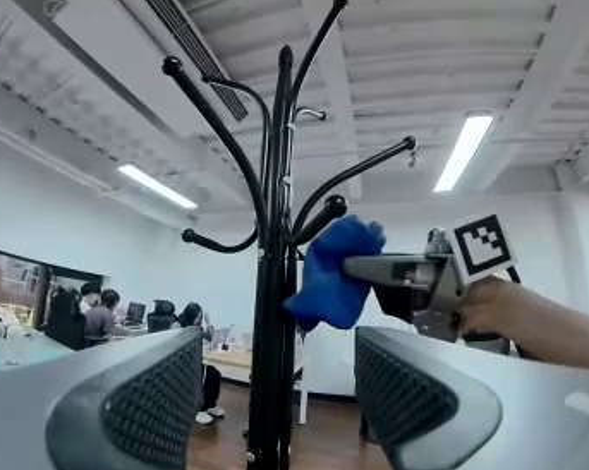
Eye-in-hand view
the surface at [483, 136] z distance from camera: 156.5 cm.
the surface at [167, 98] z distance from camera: 164.8 cm.
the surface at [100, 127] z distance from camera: 243.9 cm.
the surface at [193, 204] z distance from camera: 314.4 cm.
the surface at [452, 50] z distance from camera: 146.5 cm.
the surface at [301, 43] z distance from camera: 153.2 cm.
